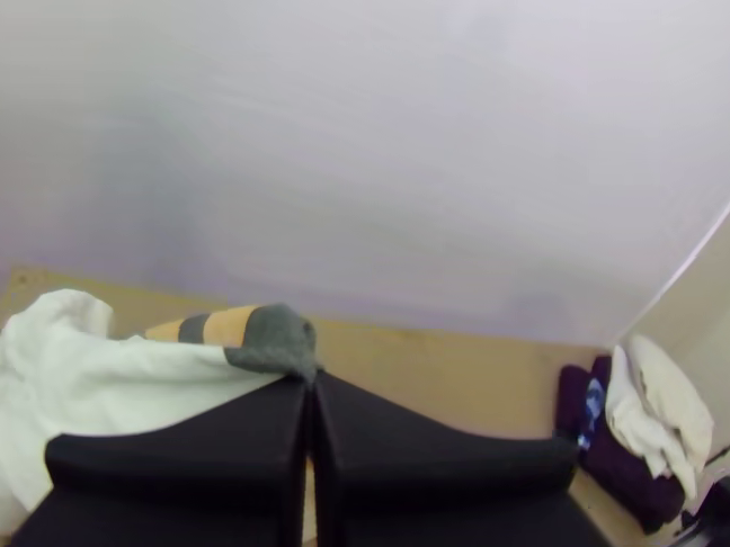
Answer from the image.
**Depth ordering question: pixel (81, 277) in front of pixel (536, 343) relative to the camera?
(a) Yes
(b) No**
a

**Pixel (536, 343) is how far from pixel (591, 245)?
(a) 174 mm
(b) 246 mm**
b

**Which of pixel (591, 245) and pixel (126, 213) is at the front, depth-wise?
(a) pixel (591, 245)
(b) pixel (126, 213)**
b

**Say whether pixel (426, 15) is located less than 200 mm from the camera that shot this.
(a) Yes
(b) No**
b

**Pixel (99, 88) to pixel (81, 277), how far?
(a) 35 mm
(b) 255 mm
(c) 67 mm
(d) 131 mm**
b

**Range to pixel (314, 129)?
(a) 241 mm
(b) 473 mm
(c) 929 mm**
b

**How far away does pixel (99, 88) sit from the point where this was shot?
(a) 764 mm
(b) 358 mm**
b

